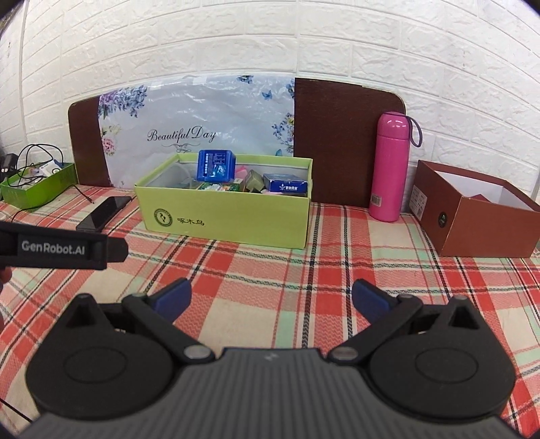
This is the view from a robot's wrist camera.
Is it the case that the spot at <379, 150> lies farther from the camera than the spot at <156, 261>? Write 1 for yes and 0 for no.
1
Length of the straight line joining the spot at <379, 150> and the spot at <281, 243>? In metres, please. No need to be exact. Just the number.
0.24
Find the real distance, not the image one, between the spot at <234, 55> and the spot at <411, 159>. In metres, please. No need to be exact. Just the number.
0.42
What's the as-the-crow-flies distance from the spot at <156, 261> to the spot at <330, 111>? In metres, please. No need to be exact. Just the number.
0.39
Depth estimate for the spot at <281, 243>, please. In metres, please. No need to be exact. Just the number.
0.37
